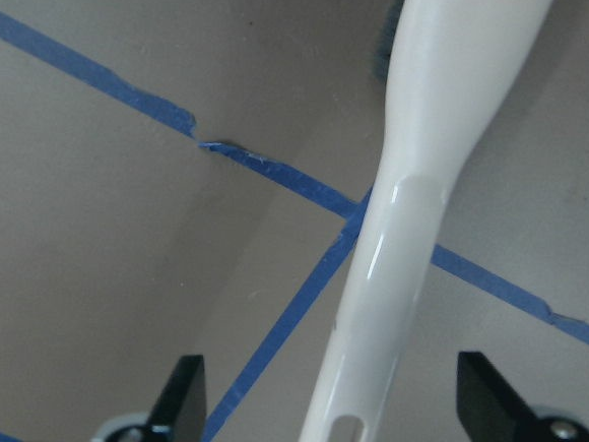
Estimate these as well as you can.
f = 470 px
The depth at the white-handled brush is five inches.
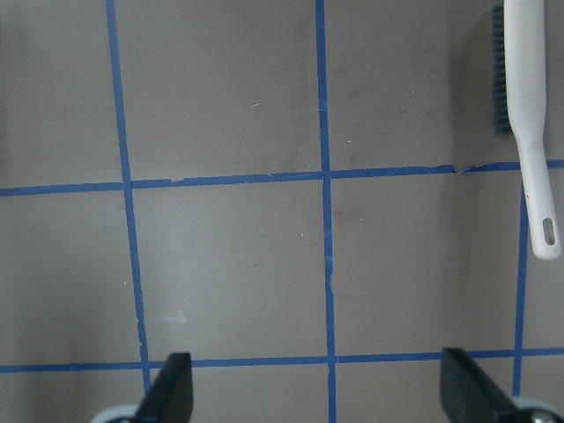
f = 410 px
The depth at the white-handled brush is sixteen inches.
